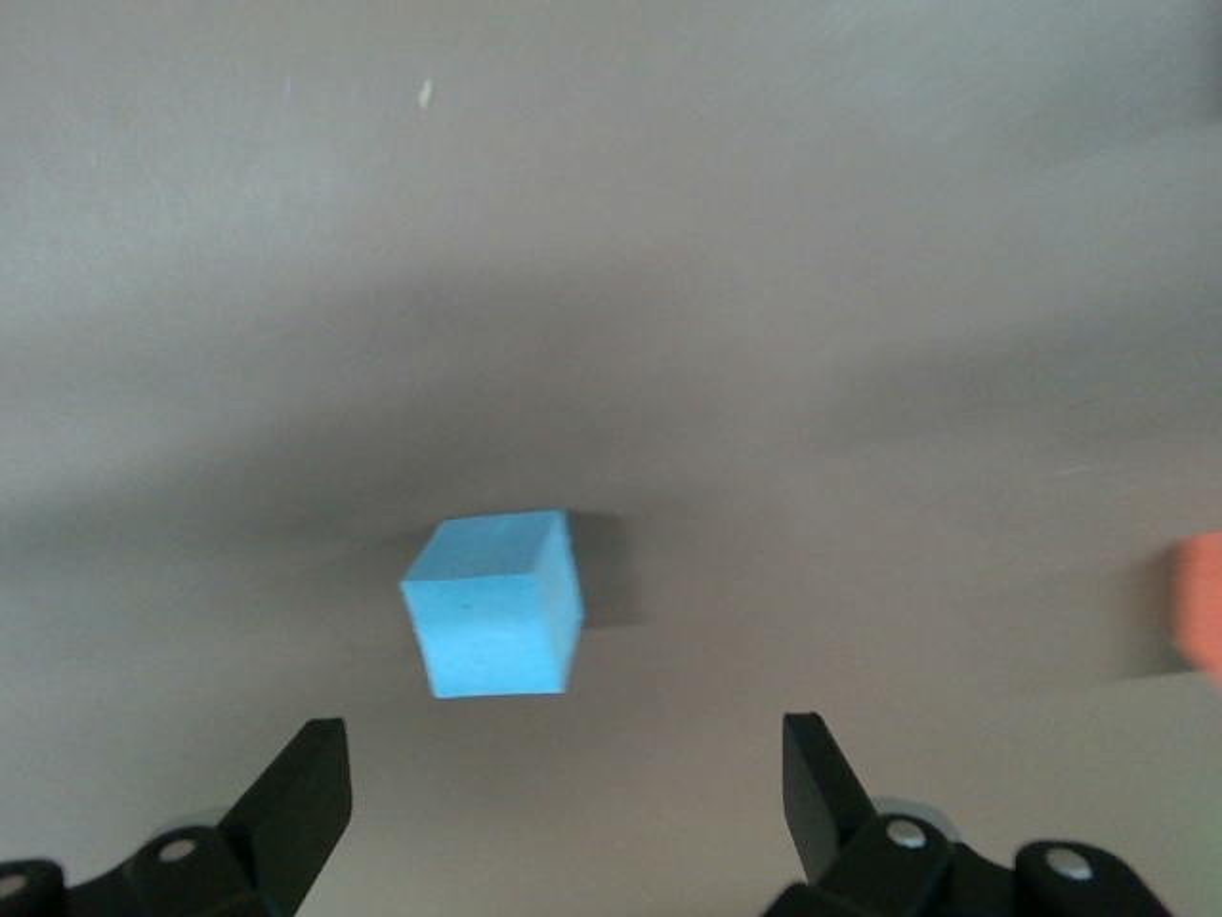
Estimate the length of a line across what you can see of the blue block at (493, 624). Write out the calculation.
Physical size ≈ 8.2 cm
Edge pixels: (484, 516), (500, 695)
Size in pixels = √((500 − 484)² + (695 − 516)²) = 180 px
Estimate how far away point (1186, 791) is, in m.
0.37
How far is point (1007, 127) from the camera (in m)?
0.27
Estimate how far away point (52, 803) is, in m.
0.45
